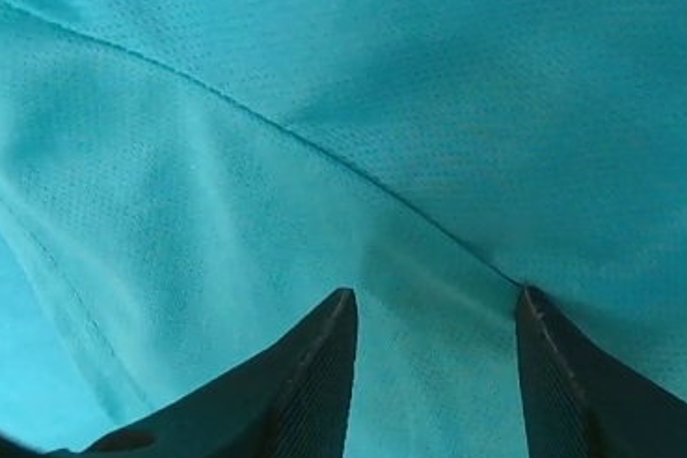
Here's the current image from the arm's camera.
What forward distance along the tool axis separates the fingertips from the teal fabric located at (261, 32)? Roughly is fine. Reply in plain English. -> The teal fabric located at (261, 32) lies ahead of the gripper tips, along the gripper axis, by 3 cm.
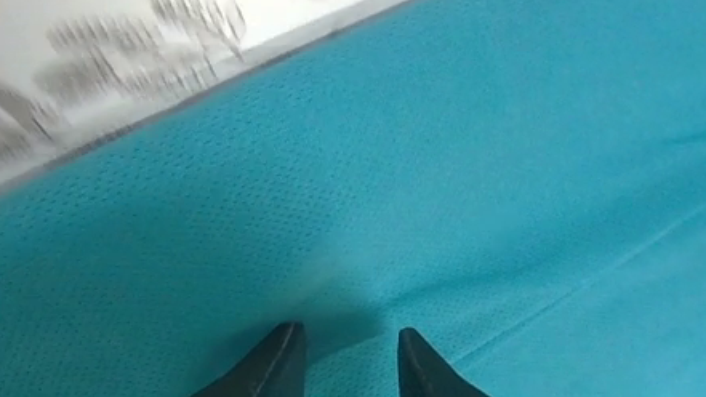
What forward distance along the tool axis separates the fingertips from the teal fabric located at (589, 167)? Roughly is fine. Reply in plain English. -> The teal fabric located at (589, 167) lies ahead of the gripper tips, along the gripper axis, by 5 cm.
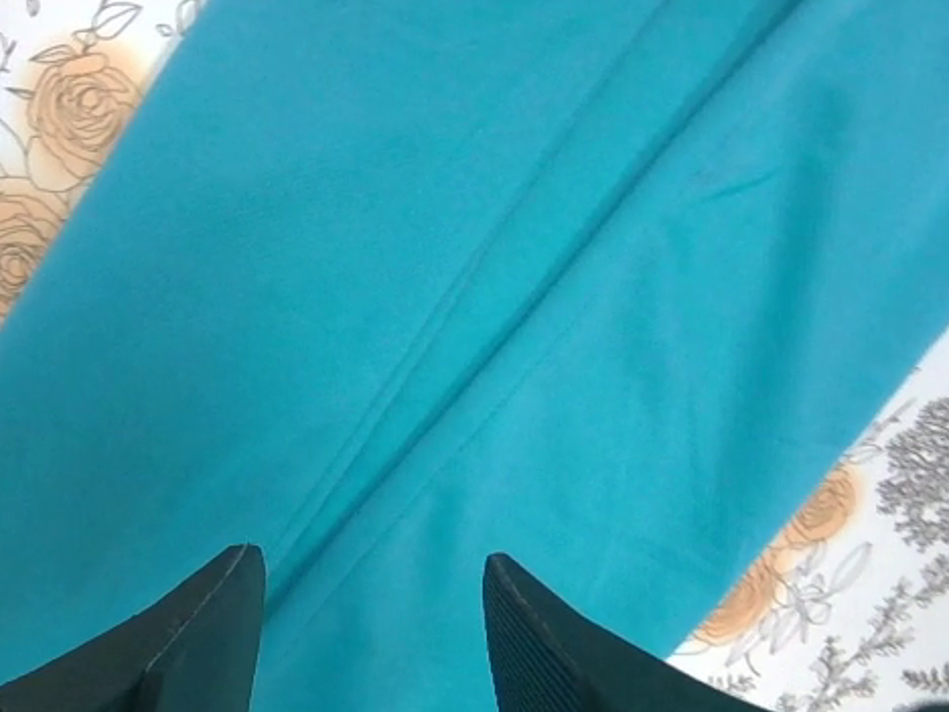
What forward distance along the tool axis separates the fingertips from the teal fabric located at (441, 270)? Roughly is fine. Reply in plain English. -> The teal fabric located at (441, 270) lies ahead of the gripper tips, along the gripper axis, by 10 cm.
